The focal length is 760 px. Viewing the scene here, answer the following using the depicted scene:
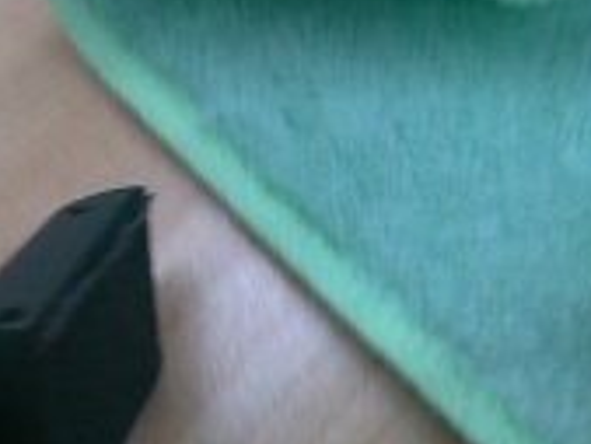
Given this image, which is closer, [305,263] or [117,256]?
[117,256]

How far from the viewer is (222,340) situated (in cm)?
11.1

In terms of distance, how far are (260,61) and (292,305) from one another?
0.038 m

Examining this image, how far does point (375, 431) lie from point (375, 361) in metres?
0.010

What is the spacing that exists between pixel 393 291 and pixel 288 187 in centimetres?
2.3

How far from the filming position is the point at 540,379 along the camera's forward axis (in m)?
0.106

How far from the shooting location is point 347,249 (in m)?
0.116

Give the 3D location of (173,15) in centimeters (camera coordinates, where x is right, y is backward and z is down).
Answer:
(-2.0, -12.7, -3.4)

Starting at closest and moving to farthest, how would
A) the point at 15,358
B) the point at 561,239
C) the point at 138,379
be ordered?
the point at 15,358 < the point at 138,379 < the point at 561,239

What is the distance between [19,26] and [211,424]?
2.96 inches

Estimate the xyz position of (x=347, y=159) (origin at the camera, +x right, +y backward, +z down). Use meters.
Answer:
(0.008, -0.113, -0.009)

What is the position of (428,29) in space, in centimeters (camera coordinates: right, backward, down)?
(2.1, -11.9, -3.0)

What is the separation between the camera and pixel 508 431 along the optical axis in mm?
104

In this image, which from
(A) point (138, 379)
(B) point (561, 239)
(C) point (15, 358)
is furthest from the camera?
(B) point (561, 239)

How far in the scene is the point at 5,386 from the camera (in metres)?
0.068

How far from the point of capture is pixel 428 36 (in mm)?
119

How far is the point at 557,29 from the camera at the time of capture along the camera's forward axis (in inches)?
4.75

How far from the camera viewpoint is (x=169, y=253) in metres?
0.116

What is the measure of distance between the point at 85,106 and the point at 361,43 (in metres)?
0.046

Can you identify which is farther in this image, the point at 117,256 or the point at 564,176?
the point at 564,176

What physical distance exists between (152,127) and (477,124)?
0.169 ft

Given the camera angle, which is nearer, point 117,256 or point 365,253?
point 117,256

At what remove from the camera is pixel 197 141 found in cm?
12.2
